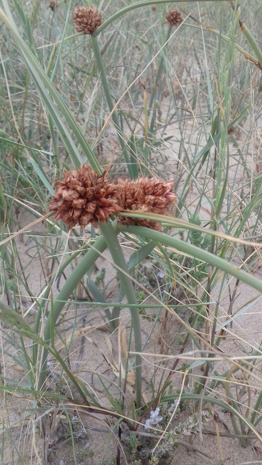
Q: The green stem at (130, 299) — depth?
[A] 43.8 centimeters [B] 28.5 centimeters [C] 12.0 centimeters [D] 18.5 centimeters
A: [D]
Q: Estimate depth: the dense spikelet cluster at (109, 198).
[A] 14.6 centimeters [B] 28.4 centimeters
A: [A]
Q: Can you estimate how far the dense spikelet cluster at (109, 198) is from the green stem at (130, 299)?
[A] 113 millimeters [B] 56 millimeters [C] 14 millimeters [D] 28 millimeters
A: [B]
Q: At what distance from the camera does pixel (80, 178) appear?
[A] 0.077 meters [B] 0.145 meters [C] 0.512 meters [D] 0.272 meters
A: [B]
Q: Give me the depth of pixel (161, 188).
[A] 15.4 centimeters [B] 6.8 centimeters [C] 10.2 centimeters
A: [A]
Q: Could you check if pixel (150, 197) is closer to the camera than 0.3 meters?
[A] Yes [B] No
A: [A]
